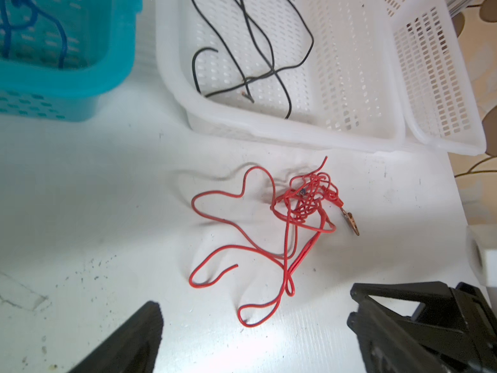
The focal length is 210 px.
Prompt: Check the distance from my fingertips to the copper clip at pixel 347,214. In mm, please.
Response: Roughly 262 mm

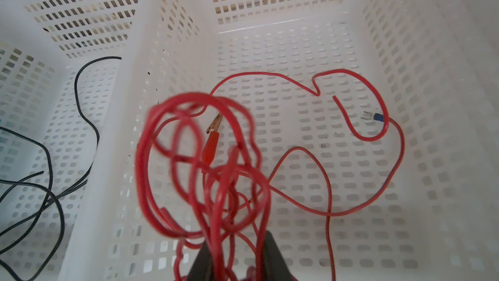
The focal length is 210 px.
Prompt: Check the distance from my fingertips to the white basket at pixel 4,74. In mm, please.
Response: Roughly 376 mm

